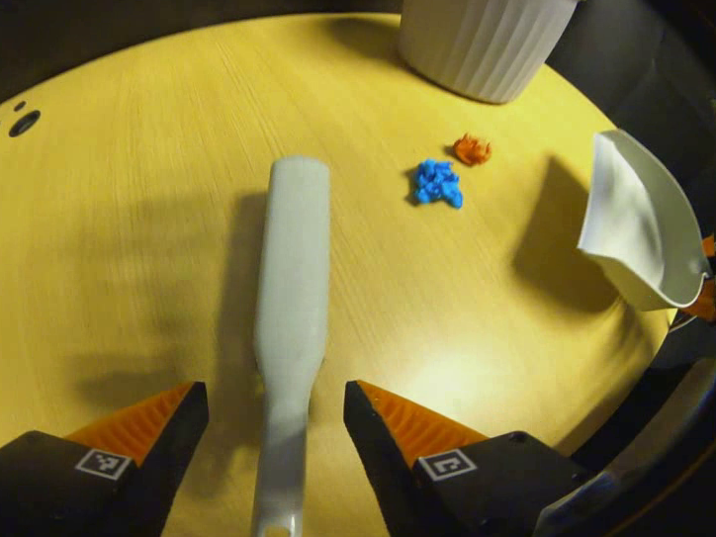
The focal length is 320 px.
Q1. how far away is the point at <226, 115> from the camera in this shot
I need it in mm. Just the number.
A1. 228

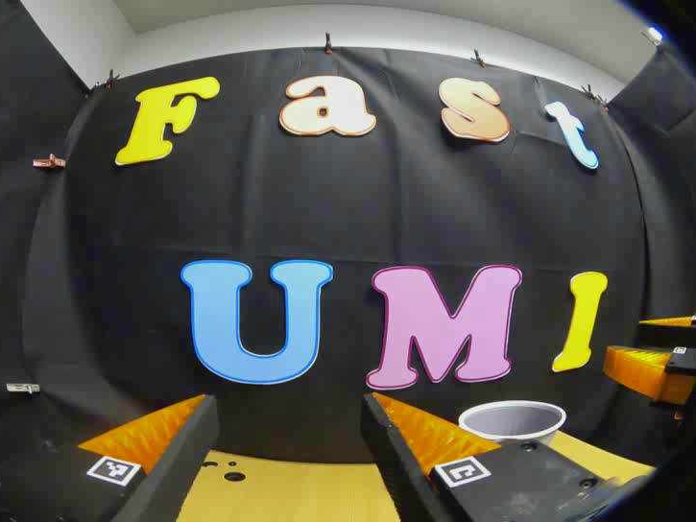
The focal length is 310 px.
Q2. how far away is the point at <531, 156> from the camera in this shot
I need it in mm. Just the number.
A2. 646

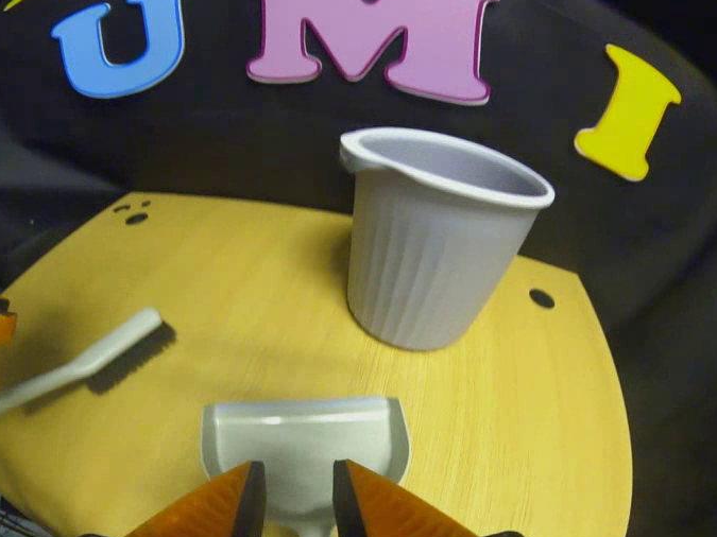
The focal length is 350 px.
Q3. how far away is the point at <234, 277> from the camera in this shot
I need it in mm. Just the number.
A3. 506

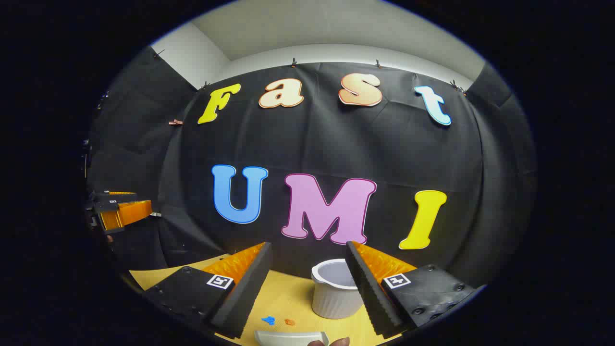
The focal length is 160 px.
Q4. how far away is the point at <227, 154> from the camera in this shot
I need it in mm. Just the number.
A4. 701

